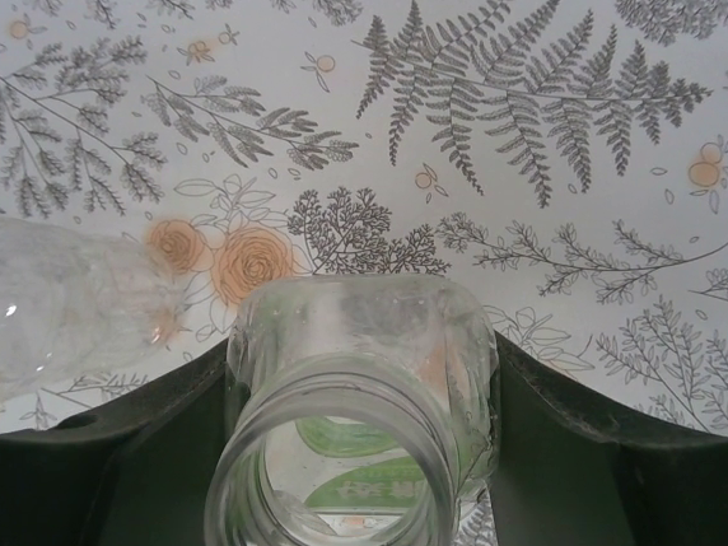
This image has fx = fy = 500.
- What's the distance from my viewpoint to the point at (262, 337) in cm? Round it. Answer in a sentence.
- The range from the camera to the point at (262, 337) is 12cm.
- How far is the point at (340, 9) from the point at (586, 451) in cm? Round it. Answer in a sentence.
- The direct distance between the point at (340, 9) and the point at (586, 451) works out to 23cm.
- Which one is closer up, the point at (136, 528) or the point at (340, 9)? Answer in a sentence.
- For the point at (136, 528) versus the point at (340, 9), closer to the camera is the point at (136, 528).
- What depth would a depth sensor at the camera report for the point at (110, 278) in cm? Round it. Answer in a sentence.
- The camera is separated from the point at (110, 278) by 19cm.
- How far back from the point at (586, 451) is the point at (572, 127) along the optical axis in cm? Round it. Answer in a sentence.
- The distance from the camera to the point at (572, 127) exceeds that to the point at (586, 451) by 16cm.
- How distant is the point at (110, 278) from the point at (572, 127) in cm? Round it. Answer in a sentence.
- The point at (110, 278) lies at a distance from the point at (572, 127) of about 21cm.
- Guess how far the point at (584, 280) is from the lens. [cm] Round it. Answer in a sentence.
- From the lens, the point at (584, 280) is about 22cm away.
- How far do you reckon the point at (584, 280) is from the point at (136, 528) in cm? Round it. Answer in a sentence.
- The point at (584, 280) and the point at (136, 528) sit about 21cm from each other.
